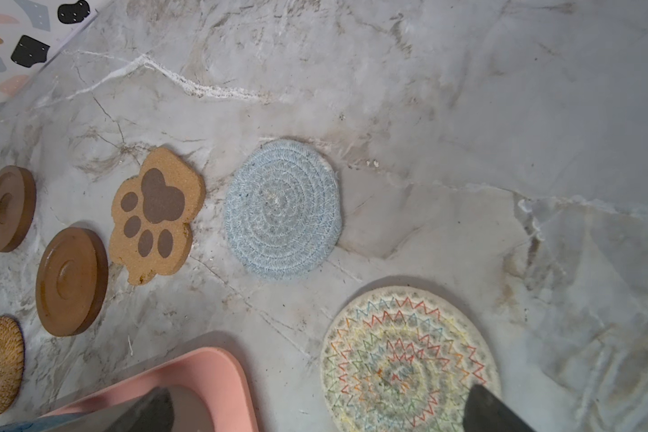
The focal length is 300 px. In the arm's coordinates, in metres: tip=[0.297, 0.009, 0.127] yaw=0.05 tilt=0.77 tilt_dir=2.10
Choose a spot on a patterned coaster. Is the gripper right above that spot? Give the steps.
Patterned coaster: at (407, 354)
Going straight down, the gripper lands at: (389, 348)
Offset right in the image ≈ 0.011 m
Offset up in the image ≈ -0.003 m
Image right, in the arm's axes = (cos(yaw), sin(yaw)) = (cos(0.05), sin(0.05)) = (0.999, 0.050)
Image up, in the arm's axes = (-sin(yaw), cos(yaw)) = (-0.050, 0.999)
Move = offset right × image right + offset up × image up = 0.011 × (0.999, 0.050) + (-0.003) × (-0.050, 0.999) = (0.011, -0.002) m
New position = tip + move = (0.297, 0.009) + (0.011, -0.002) = (0.308, 0.007) m
Distance to move = √(0.011² + (-0.002)²) = 0.011 m
Lined up (within 0.02 m)? 0.011 < 0.02, so yes
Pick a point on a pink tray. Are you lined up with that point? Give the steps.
Pink tray: at (209, 371)
Going straight down, the gripper lands at: (389, 348)
Offset right in the image ≈ -0.144 m
Offset up in the image ≈ -0.026 m
Image right, in the arm's axes = (cos(yaw), sin(yaw)) = (cos(0.05), sin(0.05)) = (0.999, 0.050)
Image up, in the arm's axes = (-sin(yaw), cos(yaw)) = (-0.050, 0.999)
Move = offset right × image right + offset up × image up = -0.144 × (0.999, 0.050) + (-0.026) × (-0.050, 0.999) = (-0.143, -0.033) m
New position = tip + move = (0.297, 0.009) + (-0.143, -0.033) = (0.154, -0.024) m
Distance to move = √((-0.143)² + (-0.033)²) = 0.147 m
Lined up (within 0.02 m)? 0.147 ≥ 0.02, so no
